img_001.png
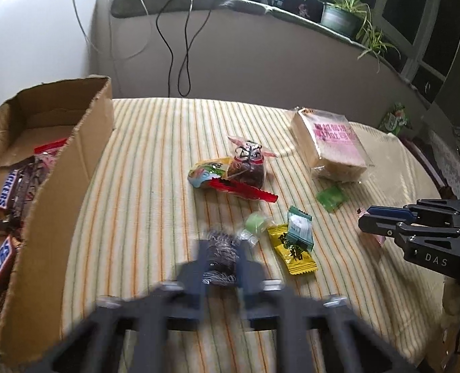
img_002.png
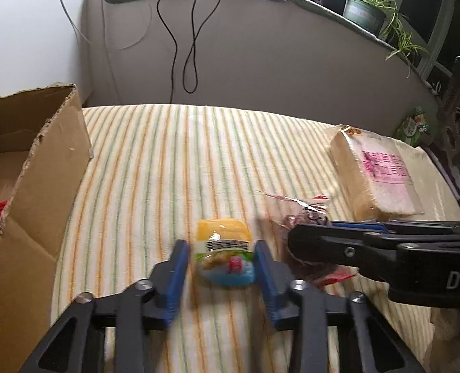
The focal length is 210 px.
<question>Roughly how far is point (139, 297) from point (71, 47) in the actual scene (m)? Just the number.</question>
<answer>0.497</answer>
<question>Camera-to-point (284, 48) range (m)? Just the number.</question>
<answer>0.430</answer>
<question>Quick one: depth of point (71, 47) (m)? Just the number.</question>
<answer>0.265</answer>
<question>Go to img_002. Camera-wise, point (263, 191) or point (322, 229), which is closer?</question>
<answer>point (322, 229)</answer>
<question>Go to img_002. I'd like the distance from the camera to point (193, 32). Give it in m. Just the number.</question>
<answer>0.375</answer>
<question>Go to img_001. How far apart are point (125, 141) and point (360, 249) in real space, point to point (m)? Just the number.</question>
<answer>0.268</answer>
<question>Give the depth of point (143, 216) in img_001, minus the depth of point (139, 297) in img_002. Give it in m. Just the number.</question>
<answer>0.082</answer>
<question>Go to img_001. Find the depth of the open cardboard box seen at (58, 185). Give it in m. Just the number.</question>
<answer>0.092</answer>
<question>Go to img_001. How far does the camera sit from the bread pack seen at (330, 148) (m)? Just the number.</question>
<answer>0.223</answer>
